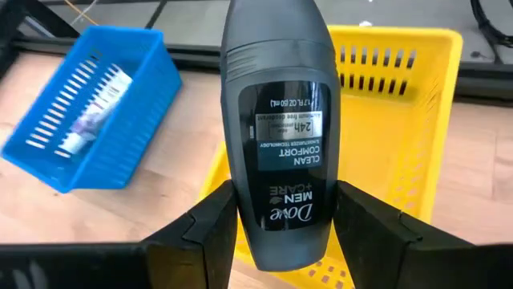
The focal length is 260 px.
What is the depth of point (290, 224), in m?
0.091
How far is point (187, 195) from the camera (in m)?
0.220
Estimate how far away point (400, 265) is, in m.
0.060
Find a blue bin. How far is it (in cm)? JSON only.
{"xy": [111, 48], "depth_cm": 28.4}
